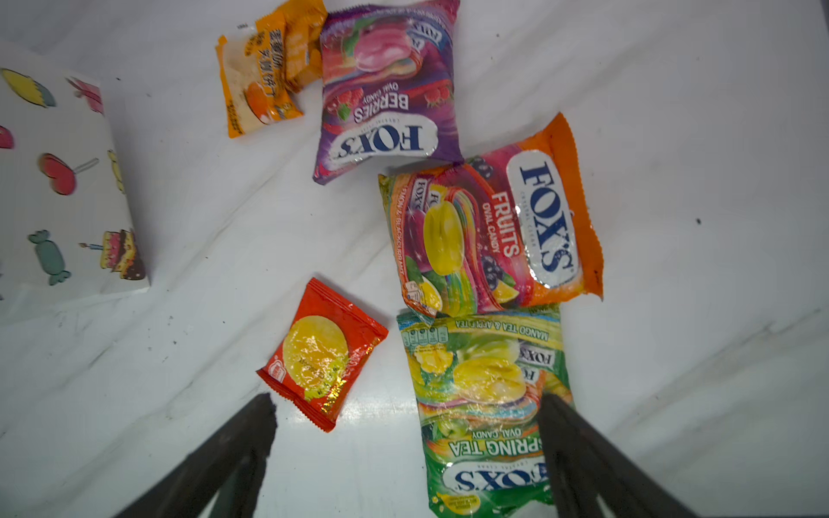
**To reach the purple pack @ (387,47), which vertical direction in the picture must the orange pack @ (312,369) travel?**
up

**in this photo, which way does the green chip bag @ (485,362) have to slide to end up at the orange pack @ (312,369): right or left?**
left

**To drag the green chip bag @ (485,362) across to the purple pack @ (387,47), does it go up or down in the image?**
up

